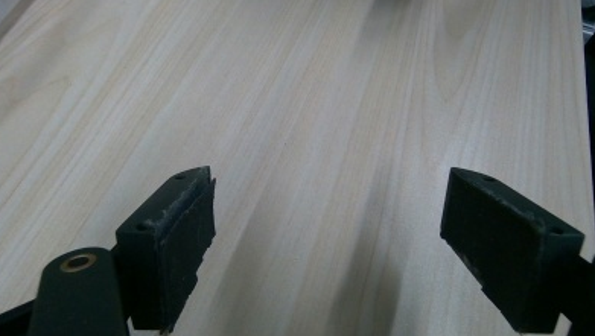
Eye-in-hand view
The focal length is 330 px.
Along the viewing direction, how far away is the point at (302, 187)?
Around 5.3 inches.

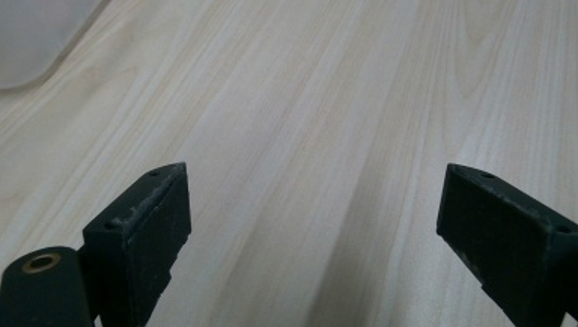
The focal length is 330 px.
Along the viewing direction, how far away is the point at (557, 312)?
Around 2.7 inches.

